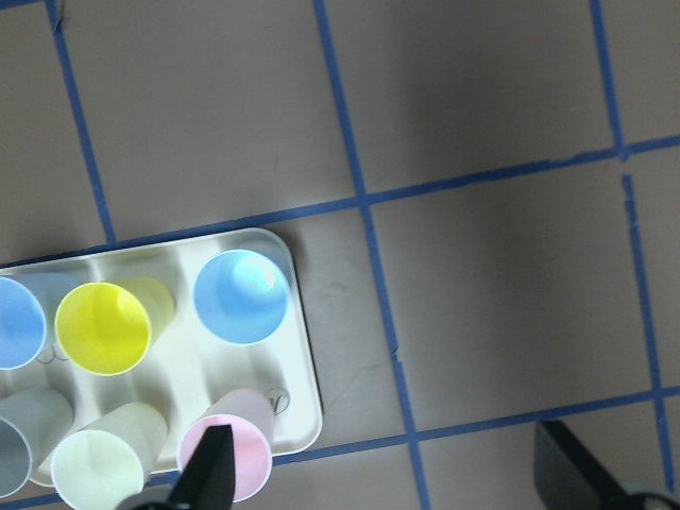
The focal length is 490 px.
1. Determine the axial distance between the fingertips and the IKEA cup at (109, 321).
Projected onto the approach axis, the distance from the fingertips to the IKEA cup at (109, 321) comes to 0.252 metres.
2. From the wrist camera, does the IKEA cup at (109, 321) show up left or right of the gripper?
Aligning the TCP with the IKEA cup at (109, 321) requires a shift to the left.
